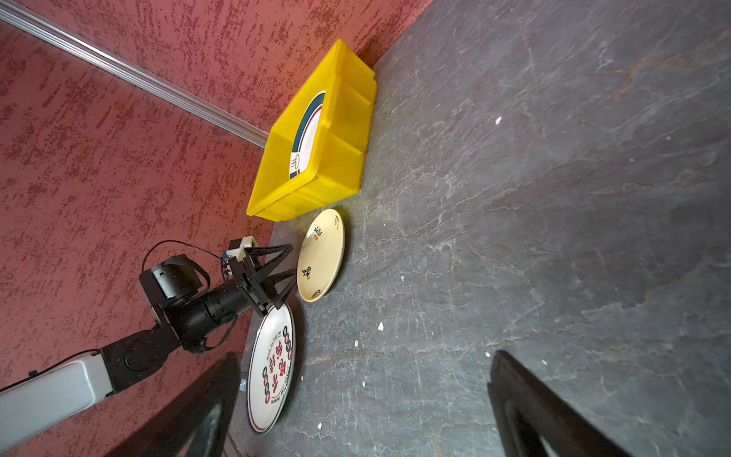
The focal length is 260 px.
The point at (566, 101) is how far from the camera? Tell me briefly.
The depth is 20.9 centimetres.

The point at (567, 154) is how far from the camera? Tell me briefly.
Approximately 19.7 centimetres.

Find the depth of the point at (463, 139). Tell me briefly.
I'd say 28.4 centimetres.

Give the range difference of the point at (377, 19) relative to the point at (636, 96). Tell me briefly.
The point at (377, 19) is 31.0 centimetres farther back.

